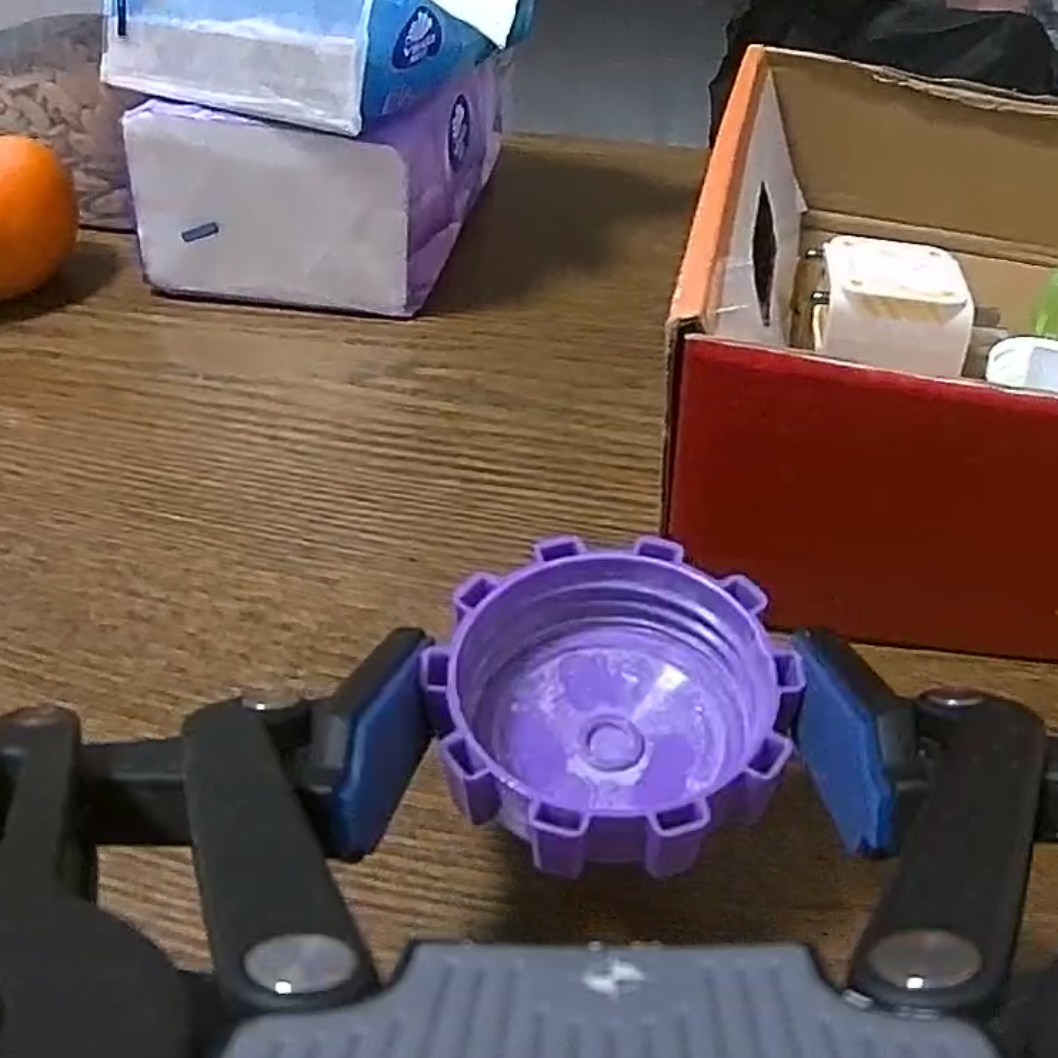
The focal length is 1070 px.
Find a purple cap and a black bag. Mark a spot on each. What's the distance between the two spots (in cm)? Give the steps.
Purple cap: at (610, 703), depth ≈ 14.8 cm
Black bag: at (951, 46), depth ≈ 133.8 cm
Gap across the image ≈ 67.8 cm
Depth gap = 133.8 - 14.8 = 119.0 cm
Distance = sqrt(gap across the image^2 + depth gap^2) = sqrt(67.8^2 + 119.0^2) = 137.0 cm
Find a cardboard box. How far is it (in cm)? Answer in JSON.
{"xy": [895, 510], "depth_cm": 19.9}
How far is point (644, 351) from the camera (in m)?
0.324
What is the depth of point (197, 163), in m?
0.309
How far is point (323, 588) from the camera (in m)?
0.229
